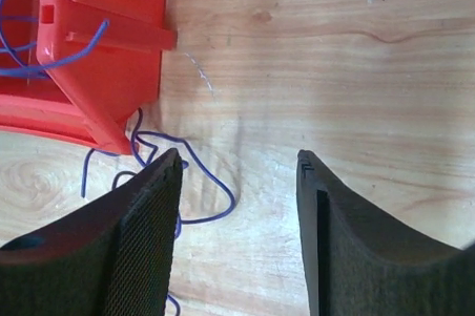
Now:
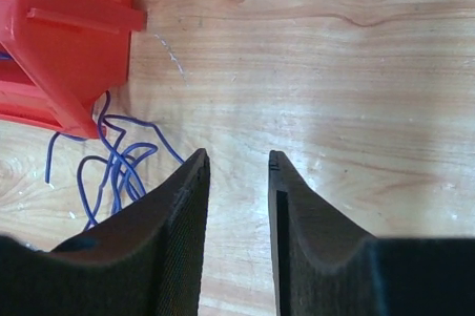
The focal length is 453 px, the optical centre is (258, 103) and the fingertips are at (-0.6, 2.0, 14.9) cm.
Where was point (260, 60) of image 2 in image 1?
[287, 77]
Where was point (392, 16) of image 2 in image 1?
[418, 32]
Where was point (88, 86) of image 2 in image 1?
[122, 104]
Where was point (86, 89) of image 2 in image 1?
[120, 107]
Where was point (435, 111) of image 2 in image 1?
[463, 126]
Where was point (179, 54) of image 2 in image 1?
[208, 71]
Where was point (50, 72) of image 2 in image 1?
[86, 91]
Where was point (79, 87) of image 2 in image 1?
[113, 105]
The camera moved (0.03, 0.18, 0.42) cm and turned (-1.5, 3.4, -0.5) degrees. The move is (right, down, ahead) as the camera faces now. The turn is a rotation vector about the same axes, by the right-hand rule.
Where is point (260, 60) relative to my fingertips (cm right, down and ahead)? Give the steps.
In image 1: (287, 77)
Lens distortion: small
Without the rotation = (287, 77) rotated by (1.5, -3.4, 0.5) degrees = (260, 65)
Shift in y = 65 − 60 = 5 px, too small to triangulate
Depth by eye ≈ 20.4 cm
Right of the camera = (x − centre x) × depth / focal length = (260 − 258) × 20.4 / 453 = 0.1 cm
Down from the camera = (y − centre y) × depth / focal length = (60 − 103) × 20.4 / 453 = -1.9 cm
From the fingertips = (right, down, depth) − fingertips = (0.1, -1.9, 20.4) − (-0.6, 2.0, 14.9) = (0.7, -3.9, 5.5) cm
If I closed now, would that point be between the fingertips? no
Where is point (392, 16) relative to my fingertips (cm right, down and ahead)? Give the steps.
In image 1: (418, 32)
Lens distortion: small
Without the rotation = (418, 32) rotated by (1.5, -3.4, 0.5) degrees = (390, 23)
Shift in y = 23 − 16 = 7 px, too small to triangulate
Depth by eye ≈ 18.2 cm
Right of the camera = (x − centre x) × depth / focal length = (392 − 258) × 18.2 / 453 = 5.4 cm
Down from the camera = (y − centre y) × depth / focal length = (16 − 103) × 18.2 / 453 = -3.5 cm
From the fingertips = (right, down, depth) − fingertips = (5.4, -3.5, 18.2) − (-0.6, 2.0, 14.9) = (6.0, -5.5, 3.3) cm
If I closed now, would that point be between the fingertips? no
